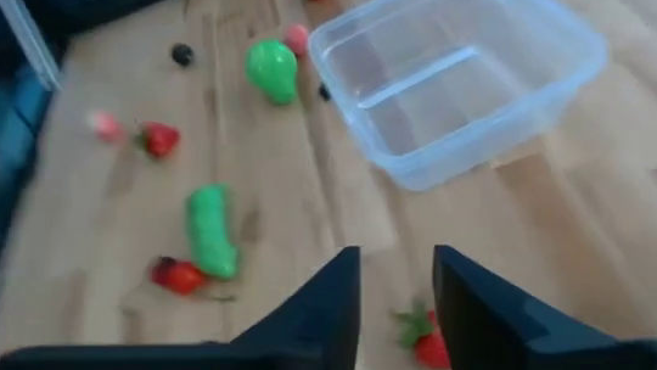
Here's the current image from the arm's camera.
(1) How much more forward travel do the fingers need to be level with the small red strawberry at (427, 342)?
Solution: 9.6 centimeters
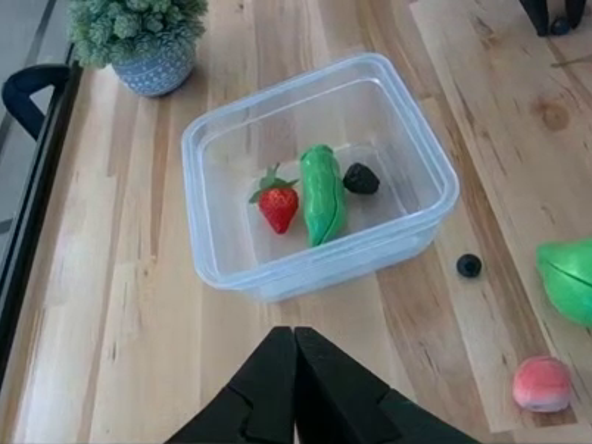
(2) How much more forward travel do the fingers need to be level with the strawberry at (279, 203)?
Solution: 26.3 centimeters
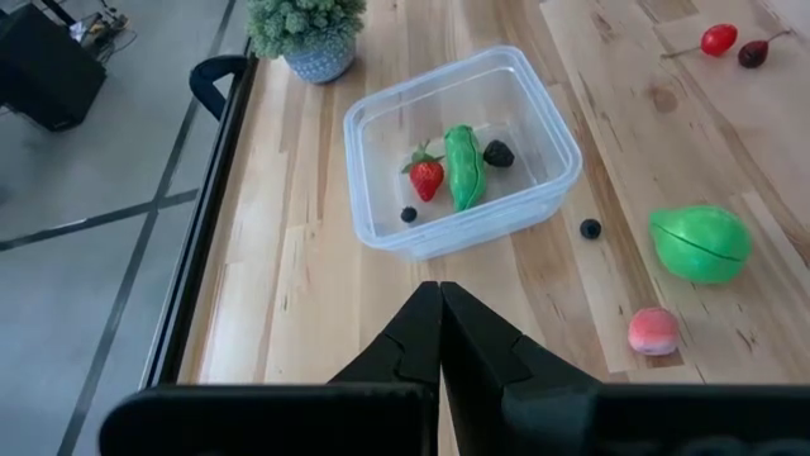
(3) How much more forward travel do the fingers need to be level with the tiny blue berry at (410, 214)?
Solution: 25.5 centimeters
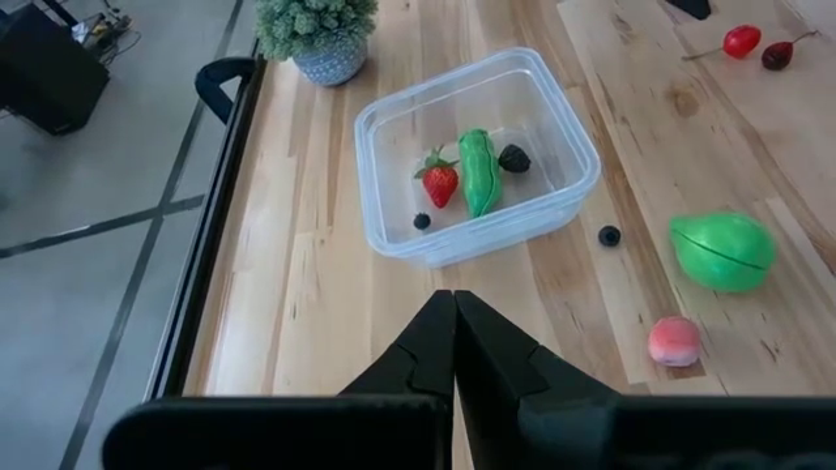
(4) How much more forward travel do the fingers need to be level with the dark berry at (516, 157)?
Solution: 26.6 centimeters
